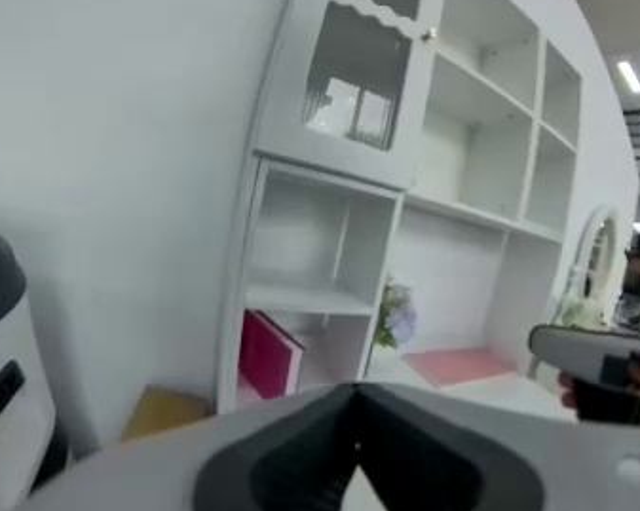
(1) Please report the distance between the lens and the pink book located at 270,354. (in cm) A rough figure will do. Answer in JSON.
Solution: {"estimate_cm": 57}
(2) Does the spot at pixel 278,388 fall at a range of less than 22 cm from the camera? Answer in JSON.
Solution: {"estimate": false}
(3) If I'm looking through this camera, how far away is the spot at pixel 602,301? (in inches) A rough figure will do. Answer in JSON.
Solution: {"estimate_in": 55}
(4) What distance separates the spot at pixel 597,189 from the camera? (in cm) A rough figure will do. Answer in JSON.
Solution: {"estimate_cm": 123}
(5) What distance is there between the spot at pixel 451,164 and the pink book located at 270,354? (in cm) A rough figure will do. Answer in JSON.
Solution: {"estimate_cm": 79}
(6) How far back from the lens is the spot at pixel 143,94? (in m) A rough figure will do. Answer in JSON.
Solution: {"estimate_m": 0.57}
